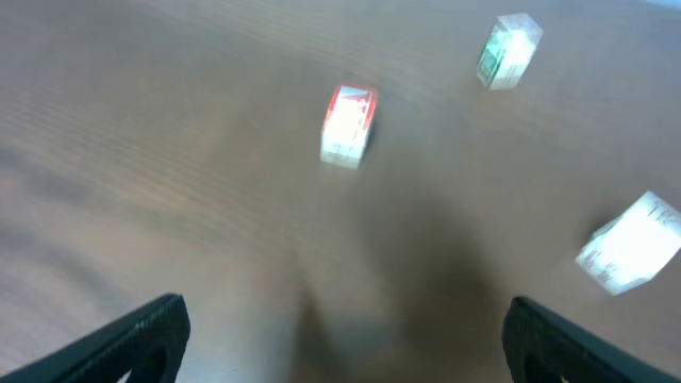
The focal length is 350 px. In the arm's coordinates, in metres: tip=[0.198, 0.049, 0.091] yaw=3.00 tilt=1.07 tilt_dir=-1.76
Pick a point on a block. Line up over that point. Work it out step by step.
Block: pixel (346, 131)
Where the gripper would land: (322, 369)
Error right in the image: about 0.009 m
Error up in the image: about 0.141 m
Image right, in the arm's axes = (cos(yaw), sin(yaw)) = (cos(3.00), sin(3.00)) = (-0.990, 0.141)
Image up, in the arm's axes = (-sin(yaw), cos(yaw)) = (-0.141, -0.990)
Move = error right * image right + error up * image up = 0.009 * (-0.990, 0.141) + 0.141 * (-0.141, -0.990) = (-0.029, -0.138) m
Target = tip + move = (0.198, 0.049) + (-0.029, -0.138) = (0.169, -0.089) m
Distance to move = sqrt((-0.029)^2 + (-0.138)^2) = 0.141 m
Lined up to begin with (within 0.02 m)? 0.141 >= 0.02, so no
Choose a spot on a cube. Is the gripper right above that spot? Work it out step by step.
Cube: pixel (516, 31)
Where the gripper would land: (322, 369)
Error right in the image: about 0.157 m
Error up in the image: about 0.261 m
Image right, in the arm's axes = (cos(yaw), sin(yaw)) = (cos(3.00), sin(3.00)) = (-0.990, 0.141)
Image up, in the arm's axes = (-sin(yaw), cos(yaw)) = (-0.141, -0.990)
Move = error right * image right + error up * image up = 0.157 * (-0.990, 0.141) + 0.261 * (-0.141, -0.990) = (-0.192, -0.236) m
Target = tip + move = (0.198, 0.049) + (-0.192, -0.236) = (0.006, -0.187) m
Distance to move = sqrt((-0.192)^2 + (-0.236)^2) = 0.304 m
Lined up (within 0.02 m)? 0.304 >= 0.02, so no
